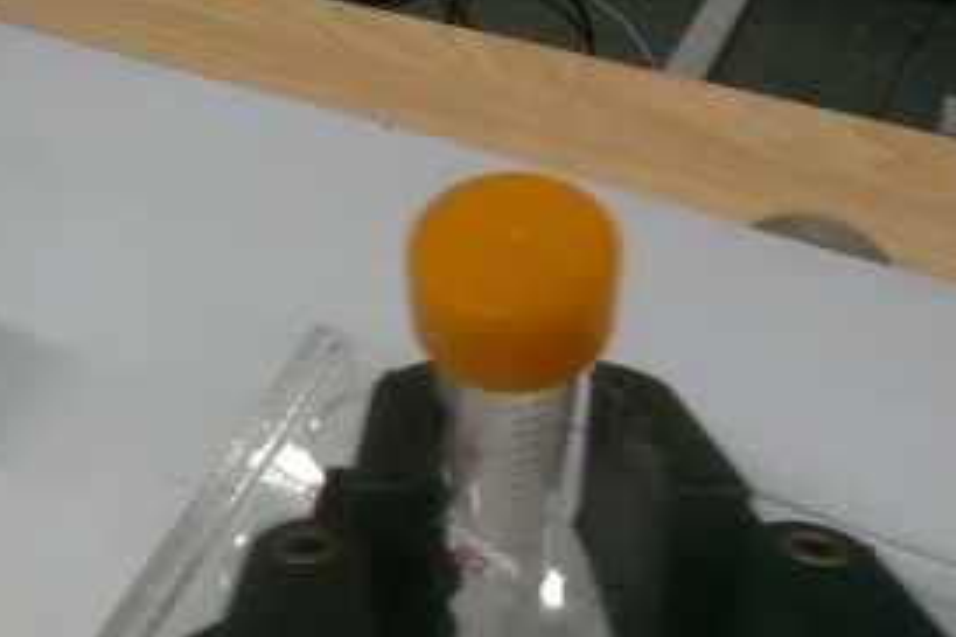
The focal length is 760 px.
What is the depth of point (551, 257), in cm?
7.0
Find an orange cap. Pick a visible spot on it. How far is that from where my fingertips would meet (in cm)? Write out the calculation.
Where the fingertips would meet: at (500, 431), depth ≈ 11.2 cm
Orange cap: at (509, 239), depth ≈ 7.2 cm
Ahead = object depth - fingertip depth = 7.2 - 11.2 = -4.0 cm
Right of the fingertips ≈ -0.2 cm
Down from the fingertips ≈ -2.0 cm
Straight-line distance = √(ahead² + right² + down²) = √((-4.0)² + (-0.2)² + (-2.0)²) = 4.5 cm
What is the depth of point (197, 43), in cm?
34.6
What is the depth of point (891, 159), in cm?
28.0
